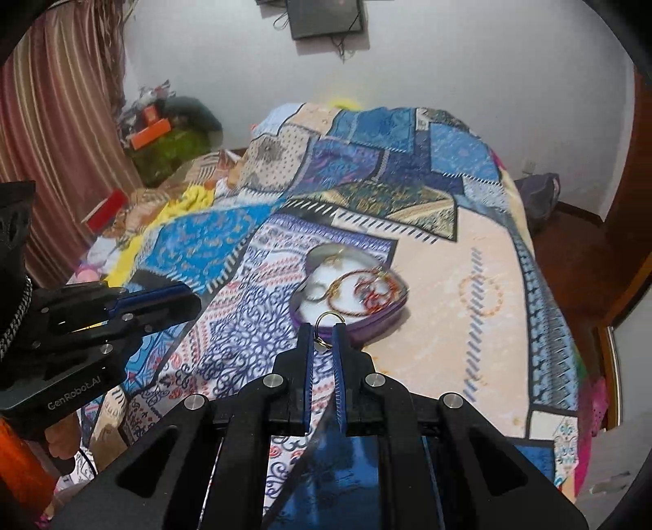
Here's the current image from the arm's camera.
Is distance camera to the surface at (243,248) smaller than 40 cm?
Answer: yep
Where in the image do you see a purple heart-shaped tin, and how far from the camera (in cm)?
Answer: (378,321), 19 cm
Does the surface at (469,225) appear deeper in the image than the surface at (274,449)?
Answer: yep
